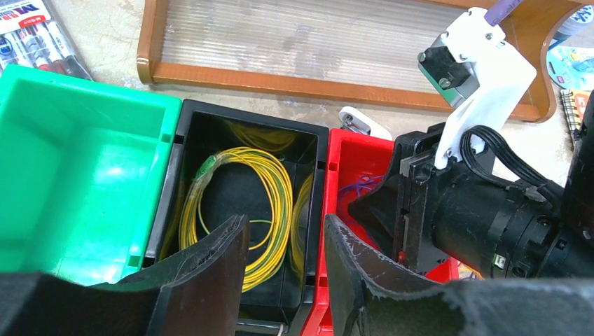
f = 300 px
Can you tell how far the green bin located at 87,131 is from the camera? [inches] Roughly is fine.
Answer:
11 in.
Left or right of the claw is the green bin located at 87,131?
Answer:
Left.
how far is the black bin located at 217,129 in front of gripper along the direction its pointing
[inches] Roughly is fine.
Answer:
5 in.
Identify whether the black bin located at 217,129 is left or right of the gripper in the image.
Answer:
Left.
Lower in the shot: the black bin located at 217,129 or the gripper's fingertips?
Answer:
The gripper's fingertips.
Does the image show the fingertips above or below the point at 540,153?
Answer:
Below.
